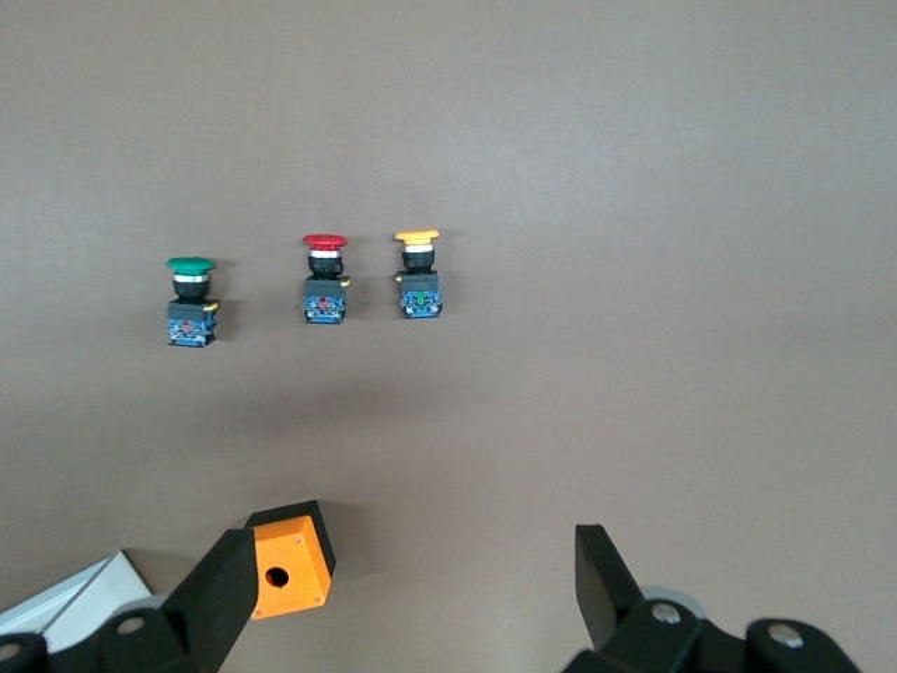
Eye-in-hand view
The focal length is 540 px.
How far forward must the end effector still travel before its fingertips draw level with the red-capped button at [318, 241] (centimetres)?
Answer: 32.0
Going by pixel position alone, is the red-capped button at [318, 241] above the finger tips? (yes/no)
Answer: Yes.
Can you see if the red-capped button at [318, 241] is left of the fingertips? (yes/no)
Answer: Yes.
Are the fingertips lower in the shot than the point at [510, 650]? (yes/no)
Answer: No.
